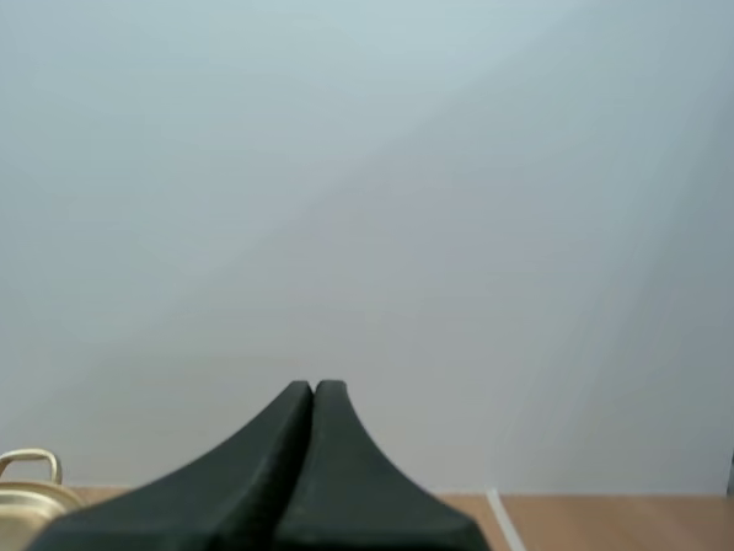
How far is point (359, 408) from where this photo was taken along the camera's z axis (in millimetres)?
478

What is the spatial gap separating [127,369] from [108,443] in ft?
0.273

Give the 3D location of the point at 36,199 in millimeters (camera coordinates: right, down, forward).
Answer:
(-303, -69, 434)

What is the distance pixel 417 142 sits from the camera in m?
0.431

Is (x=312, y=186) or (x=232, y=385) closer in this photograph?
(x=312, y=186)

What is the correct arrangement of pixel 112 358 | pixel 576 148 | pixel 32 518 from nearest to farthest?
pixel 32 518 → pixel 576 148 → pixel 112 358

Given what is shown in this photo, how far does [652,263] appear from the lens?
18.05 inches

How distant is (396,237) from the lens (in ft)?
1.465

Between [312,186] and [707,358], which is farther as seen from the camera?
[707,358]

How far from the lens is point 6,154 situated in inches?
16.77

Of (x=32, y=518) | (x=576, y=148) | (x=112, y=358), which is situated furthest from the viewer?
(x=112, y=358)

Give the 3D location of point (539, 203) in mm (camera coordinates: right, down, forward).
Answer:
(161, -67, 444)

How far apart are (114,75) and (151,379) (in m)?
0.283

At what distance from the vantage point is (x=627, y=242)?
0.454m

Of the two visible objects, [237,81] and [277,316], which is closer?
[237,81]

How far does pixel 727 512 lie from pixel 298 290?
1.588ft

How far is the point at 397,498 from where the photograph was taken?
0.061 meters

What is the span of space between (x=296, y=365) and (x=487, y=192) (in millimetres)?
246

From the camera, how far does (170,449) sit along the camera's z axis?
48.3 cm

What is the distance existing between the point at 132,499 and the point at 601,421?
1.715ft

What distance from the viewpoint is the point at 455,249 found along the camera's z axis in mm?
450

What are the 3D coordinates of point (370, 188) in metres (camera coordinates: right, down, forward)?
(0.003, -0.080, 0.438)

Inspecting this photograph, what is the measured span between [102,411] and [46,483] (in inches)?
4.87
